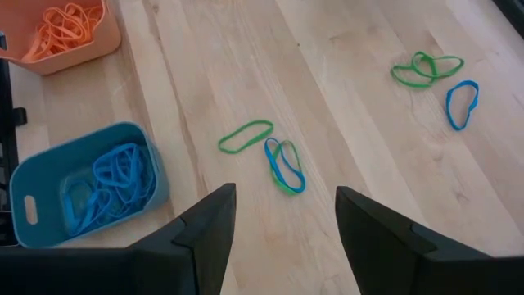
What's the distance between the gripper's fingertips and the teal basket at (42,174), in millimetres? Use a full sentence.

The distance from the fingertips to the teal basket at (42,174) is 334 mm.

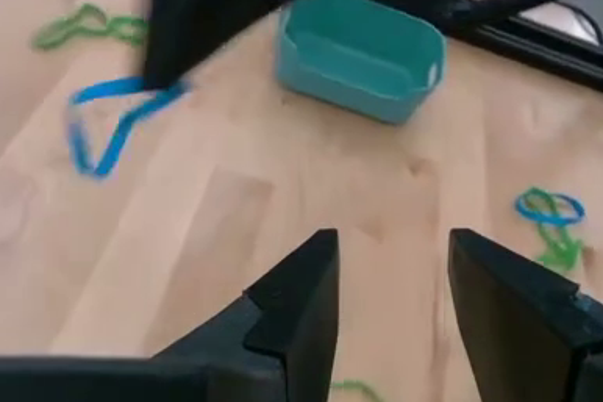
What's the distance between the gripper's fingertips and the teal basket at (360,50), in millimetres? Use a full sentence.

The distance from the fingertips to the teal basket at (360,50) is 441 mm.

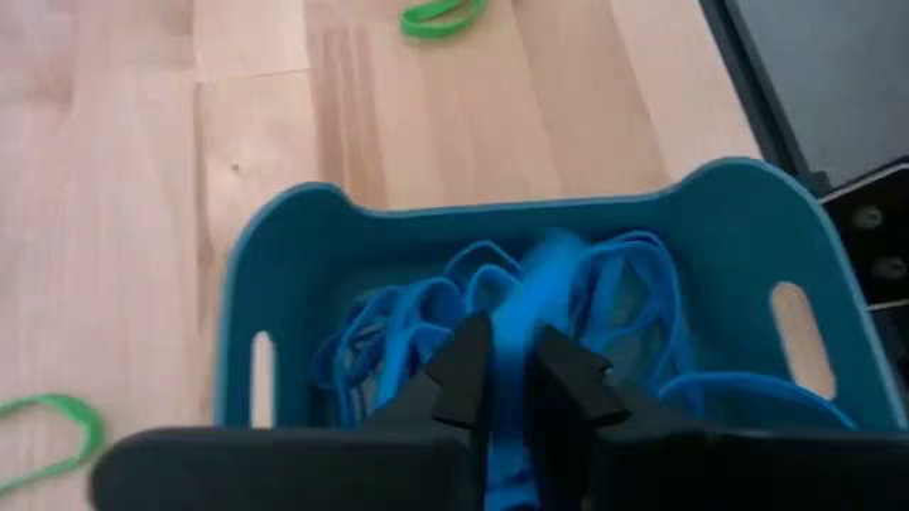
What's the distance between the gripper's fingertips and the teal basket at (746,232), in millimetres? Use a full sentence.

The distance from the fingertips to the teal basket at (746,232) is 85 mm.

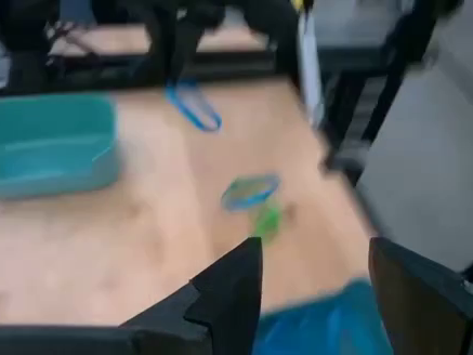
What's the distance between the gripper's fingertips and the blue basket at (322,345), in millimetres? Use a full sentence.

The distance from the fingertips to the blue basket at (322,345) is 236 mm.

